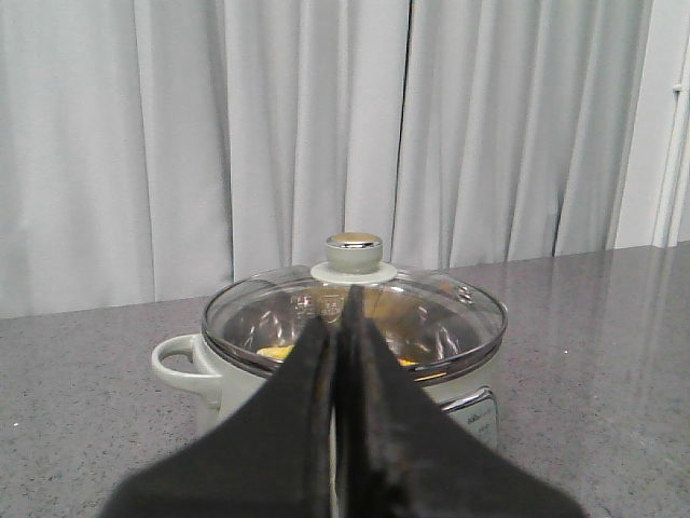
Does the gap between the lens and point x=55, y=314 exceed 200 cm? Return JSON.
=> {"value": false}
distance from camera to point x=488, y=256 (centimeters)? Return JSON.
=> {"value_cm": 103.9}
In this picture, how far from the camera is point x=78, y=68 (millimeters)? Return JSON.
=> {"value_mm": 695}
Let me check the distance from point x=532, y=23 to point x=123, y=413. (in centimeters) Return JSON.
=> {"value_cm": 87.4}
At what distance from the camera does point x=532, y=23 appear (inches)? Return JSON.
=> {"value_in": 36.8}
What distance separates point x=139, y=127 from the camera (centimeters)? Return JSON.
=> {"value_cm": 73.8}
